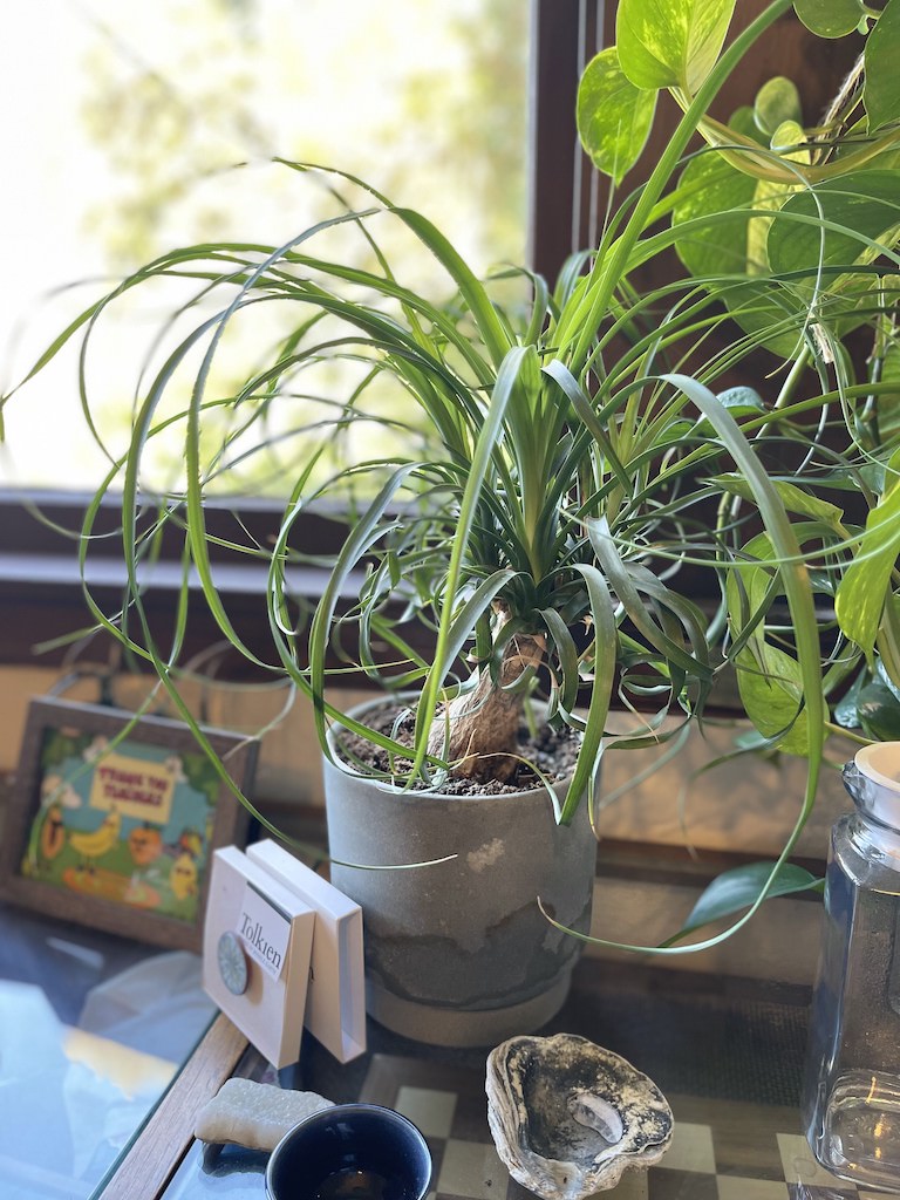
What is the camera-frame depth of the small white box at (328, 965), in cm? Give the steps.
Opposite edges: (269, 839), (347, 1064)
Real size parallel to the image plane ≈ 15.4 cm
Size in pixels = √((347 − 269)² + (1064 − 839)²) = 238 px
Focal length ≈ 1000 px
Depth = focal length × real size / size in pixels = 1000 × 15.4 / 238 = 64.7 cm
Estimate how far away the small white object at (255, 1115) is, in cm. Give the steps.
Opposite edges: (194, 1136), (334, 1103)
Real size parallel to the image plane ≈ 8.8 cm
Size in pixels = √((334 − 194)² + (1136 − 1103)²) = 144 px
Depth = focal length × real size / size in pixels = 1000 × 8.8 / 144 = 61.1 cm
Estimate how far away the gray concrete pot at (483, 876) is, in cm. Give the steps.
Opposite edges: (334, 725), (544, 1025)
Real size parallel to the image plane ≈ 23.0 cm
Size in pixels = √((544 − 334)² + (1025 − 725)²) = 366 px
Depth = focal length × real size / size in pixels = 1000 × 23.0 / 366 = 62.8 cm
